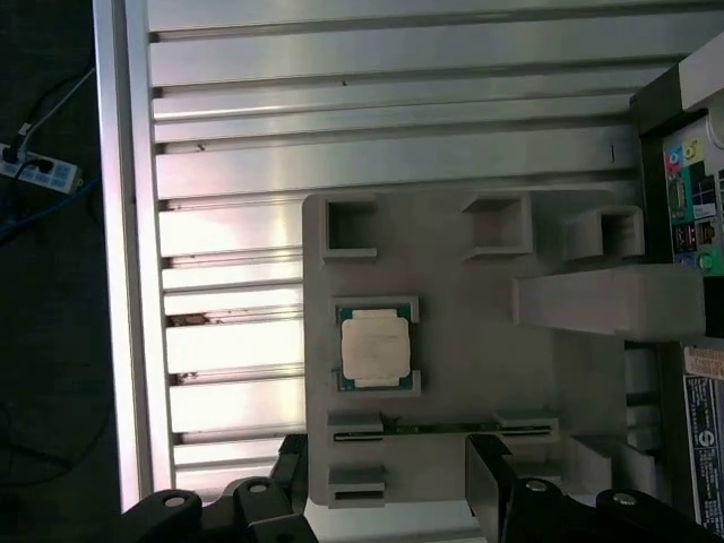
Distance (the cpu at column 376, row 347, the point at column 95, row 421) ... 110.7 centimeters
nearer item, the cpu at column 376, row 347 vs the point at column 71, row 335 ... The cpu at column 376, row 347
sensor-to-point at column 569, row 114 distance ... 31.6 centimeters
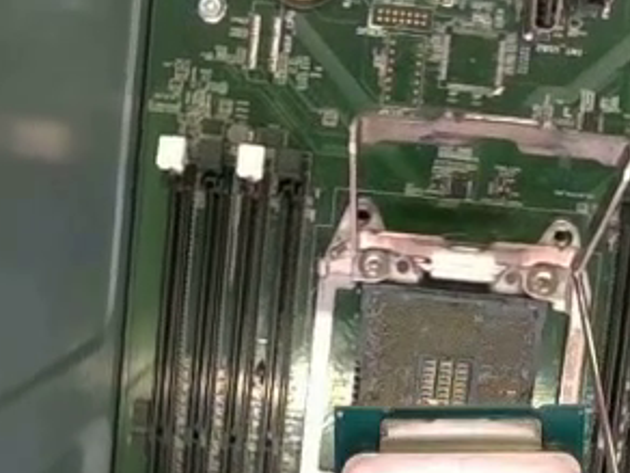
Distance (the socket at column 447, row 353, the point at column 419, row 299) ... 1.7 centimeters
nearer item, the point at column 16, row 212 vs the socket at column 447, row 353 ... The point at column 16, row 212
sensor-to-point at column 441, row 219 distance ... 23.7 centimeters
